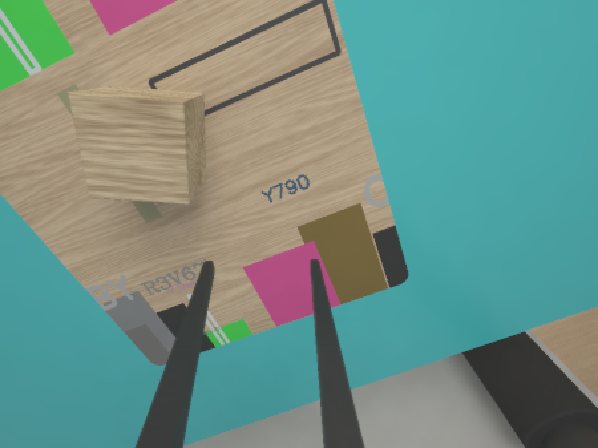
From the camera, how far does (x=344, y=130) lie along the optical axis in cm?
21.8

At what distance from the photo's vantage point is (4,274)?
0.809 feet

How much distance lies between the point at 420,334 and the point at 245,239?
193 millimetres

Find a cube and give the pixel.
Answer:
[141,142]

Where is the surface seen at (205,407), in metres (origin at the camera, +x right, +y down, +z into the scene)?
(-0.100, 0.195, 0.334)

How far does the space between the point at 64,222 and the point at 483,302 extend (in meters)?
0.354

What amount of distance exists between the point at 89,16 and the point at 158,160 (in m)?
0.096

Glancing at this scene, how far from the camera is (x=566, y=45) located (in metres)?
0.207

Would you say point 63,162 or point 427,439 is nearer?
point 63,162

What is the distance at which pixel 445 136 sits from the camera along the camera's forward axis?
0.741ft

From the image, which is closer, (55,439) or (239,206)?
(239,206)

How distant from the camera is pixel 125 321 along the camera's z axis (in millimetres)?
275

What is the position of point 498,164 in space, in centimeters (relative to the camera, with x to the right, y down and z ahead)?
(14.4, -4.3, 23.8)

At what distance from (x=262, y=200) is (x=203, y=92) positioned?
80 mm

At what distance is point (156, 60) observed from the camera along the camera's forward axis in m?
0.191

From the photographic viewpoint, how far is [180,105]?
6.07 inches

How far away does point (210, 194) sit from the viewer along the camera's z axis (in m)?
0.230

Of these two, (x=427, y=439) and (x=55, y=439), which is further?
(x=427, y=439)
